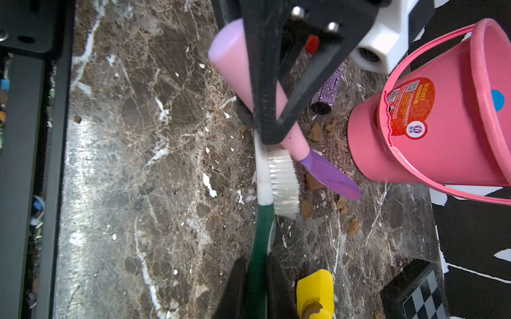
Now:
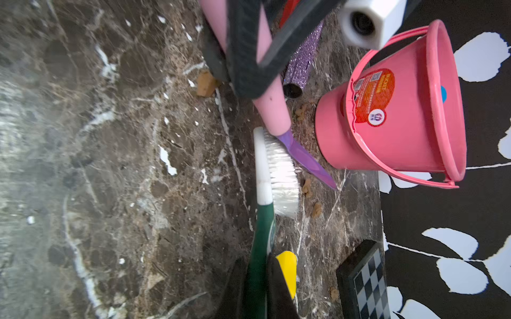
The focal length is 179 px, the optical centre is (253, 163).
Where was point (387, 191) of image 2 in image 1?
[442, 203]
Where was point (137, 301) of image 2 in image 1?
[187, 308]
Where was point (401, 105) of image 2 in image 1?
[444, 116]
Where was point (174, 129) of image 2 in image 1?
[213, 156]
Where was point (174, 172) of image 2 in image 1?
[214, 194]
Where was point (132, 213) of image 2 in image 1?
[183, 231]
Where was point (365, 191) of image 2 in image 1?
[412, 203]
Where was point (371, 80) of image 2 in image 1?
[408, 90]
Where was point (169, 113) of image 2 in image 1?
[209, 143]
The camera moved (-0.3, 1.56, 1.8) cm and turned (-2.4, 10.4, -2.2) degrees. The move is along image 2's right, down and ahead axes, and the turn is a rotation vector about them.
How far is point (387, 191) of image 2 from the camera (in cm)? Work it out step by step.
Match in image 1: (442, 203)
Lens distortion: small
With the camera's turn undone = (442, 203) rotated by (2.4, -10.4, 2.2) degrees = (381, 195)
Disparity in x = 381 − 387 = -6 px, too small to triangulate
Estimated depth ≈ 54.1 cm
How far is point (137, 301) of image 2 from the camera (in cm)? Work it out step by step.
Match in image 1: (187, 308)
Lens distortion: small, but non-square pixels can throw off triangulation
Estimated depth ≈ 17.1 cm
